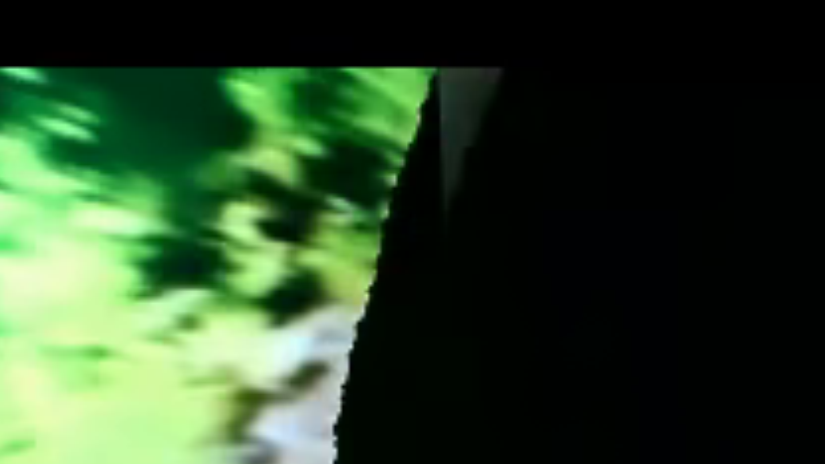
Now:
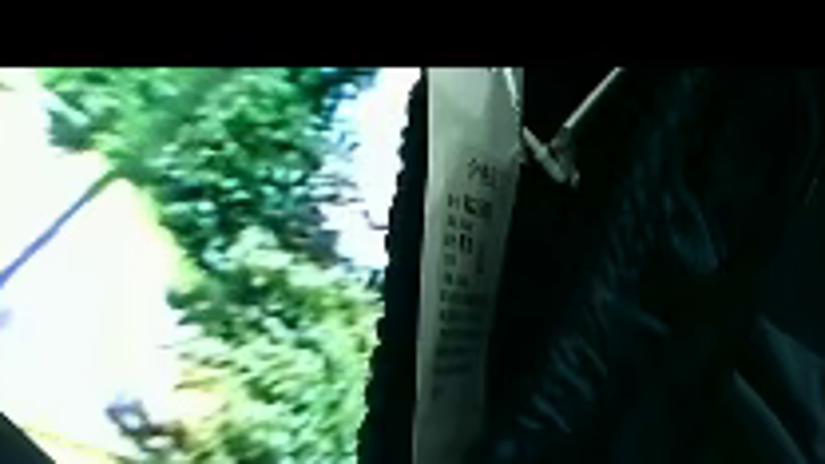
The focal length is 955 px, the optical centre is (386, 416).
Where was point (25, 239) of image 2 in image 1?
out of view
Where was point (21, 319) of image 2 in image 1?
out of view
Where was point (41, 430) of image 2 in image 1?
out of view
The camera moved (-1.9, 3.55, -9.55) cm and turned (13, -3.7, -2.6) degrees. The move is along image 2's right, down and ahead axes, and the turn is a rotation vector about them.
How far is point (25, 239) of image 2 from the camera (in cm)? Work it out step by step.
Match in image 1: out of view, so can't triangulate
Depth by eye ≈ 22.8 cm
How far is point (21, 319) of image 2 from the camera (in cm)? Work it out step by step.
Match in image 1: out of view, so can't triangulate
Depth by eye ≈ 23.1 cm
